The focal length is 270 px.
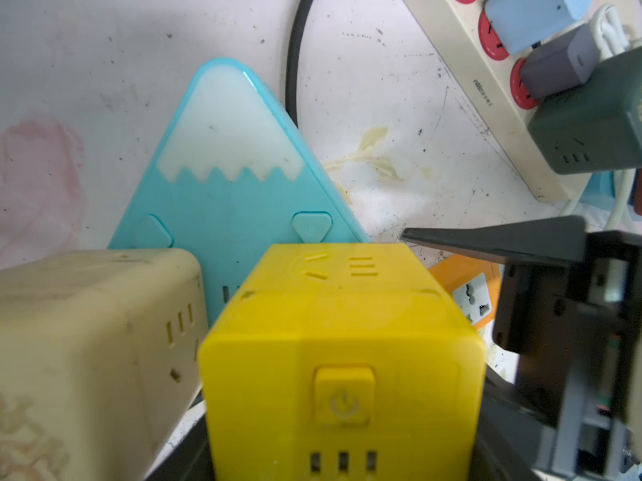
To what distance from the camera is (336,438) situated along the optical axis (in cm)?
5.8

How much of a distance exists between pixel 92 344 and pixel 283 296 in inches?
1.78

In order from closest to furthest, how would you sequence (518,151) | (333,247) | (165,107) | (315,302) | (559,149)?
1. (315,302)
2. (333,247)
3. (165,107)
4. (559,149)
5. (518,151)

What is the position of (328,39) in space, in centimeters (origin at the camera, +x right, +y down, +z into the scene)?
(0.6, -12.9, 18.1)

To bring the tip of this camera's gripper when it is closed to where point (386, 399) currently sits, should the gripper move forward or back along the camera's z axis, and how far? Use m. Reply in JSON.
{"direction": "back", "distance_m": 0.041}

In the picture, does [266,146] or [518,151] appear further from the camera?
[518,151]

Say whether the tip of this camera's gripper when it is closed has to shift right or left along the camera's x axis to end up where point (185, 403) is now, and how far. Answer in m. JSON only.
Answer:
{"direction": "left", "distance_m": 0.056}

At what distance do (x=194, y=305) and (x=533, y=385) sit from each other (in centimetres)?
16.0

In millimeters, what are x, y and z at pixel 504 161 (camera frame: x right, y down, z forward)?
(173, -70, 239)

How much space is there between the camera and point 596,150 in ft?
0.569

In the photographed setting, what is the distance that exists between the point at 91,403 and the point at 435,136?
0.780 ft

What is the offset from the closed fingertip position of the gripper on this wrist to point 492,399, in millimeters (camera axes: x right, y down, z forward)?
(71, 20, 23)

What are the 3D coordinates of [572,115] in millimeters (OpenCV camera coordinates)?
(173, -81, 171)

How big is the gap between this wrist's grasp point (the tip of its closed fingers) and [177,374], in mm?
56

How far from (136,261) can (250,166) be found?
0.167 feet

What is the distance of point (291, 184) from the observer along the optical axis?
108mm

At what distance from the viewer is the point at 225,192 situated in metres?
0.111

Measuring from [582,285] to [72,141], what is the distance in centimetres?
26.5

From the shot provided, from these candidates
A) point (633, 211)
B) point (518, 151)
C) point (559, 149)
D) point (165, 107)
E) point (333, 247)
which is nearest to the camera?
point (333, 247)

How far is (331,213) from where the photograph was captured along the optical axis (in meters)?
0.109

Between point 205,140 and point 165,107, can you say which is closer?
point 205,140

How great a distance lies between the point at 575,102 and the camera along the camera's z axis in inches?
6.75

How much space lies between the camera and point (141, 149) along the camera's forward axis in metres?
0.159

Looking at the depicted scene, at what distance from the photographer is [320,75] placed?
0.182 m

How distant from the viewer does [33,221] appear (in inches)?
5.90

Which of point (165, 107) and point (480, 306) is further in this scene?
point (480, 306)

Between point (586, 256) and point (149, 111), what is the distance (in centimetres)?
23.8
